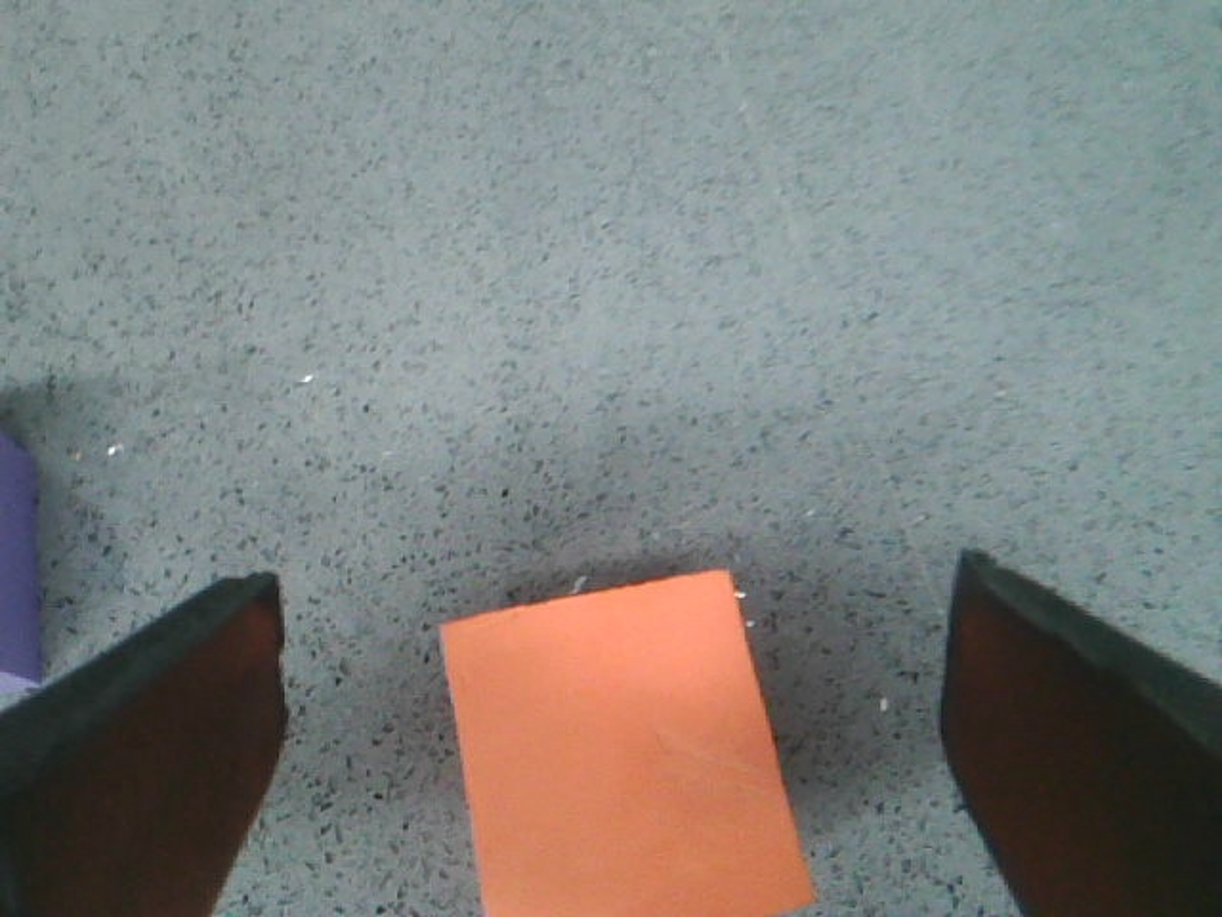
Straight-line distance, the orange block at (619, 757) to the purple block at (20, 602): 5.9 inches.
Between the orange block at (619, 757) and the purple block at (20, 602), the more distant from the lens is the purple block.
